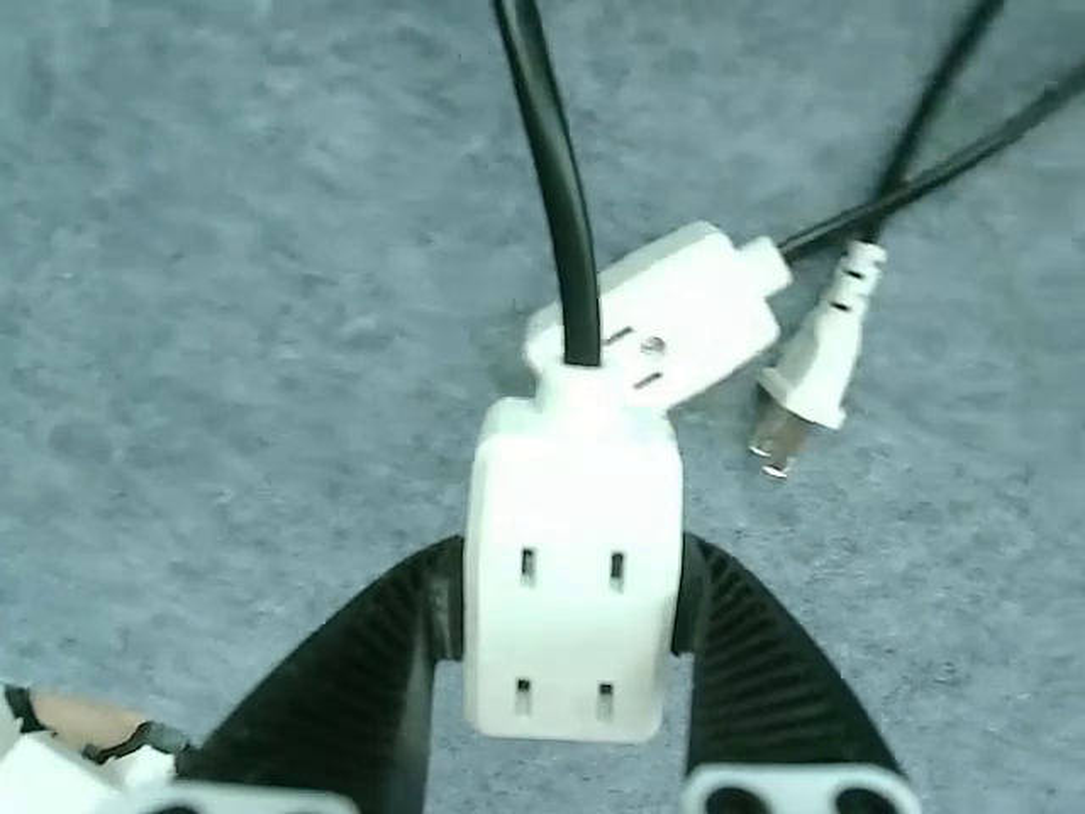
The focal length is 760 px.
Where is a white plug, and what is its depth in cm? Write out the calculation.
Location: (573, 516)
Edges: (465, 549), (680, 557)
Size in the image = √((680 - 465)² + (557 - 549)²) = 215 px
Actual size ≈ 3.2 cm
Depth = focal length · actual size / size in the image = 760 · 3.2 / 215 = 11.3 cm
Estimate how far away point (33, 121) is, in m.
0.17
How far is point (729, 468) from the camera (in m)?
0.20
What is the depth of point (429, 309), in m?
0.18
